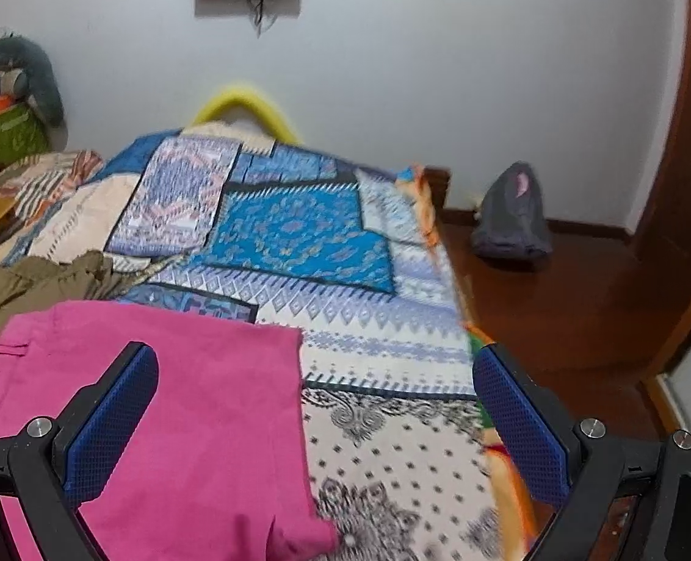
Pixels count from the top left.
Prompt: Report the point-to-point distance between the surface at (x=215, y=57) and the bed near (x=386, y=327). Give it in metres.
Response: 1.38

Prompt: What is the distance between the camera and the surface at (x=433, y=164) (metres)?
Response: 1.60

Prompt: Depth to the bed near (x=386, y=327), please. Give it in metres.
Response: 0.41

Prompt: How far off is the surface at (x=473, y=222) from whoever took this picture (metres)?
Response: 1.72

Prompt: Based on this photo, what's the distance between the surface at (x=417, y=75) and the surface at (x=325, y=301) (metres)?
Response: 1.29

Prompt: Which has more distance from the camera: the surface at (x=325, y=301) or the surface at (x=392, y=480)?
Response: surface at (x=325, y=301)

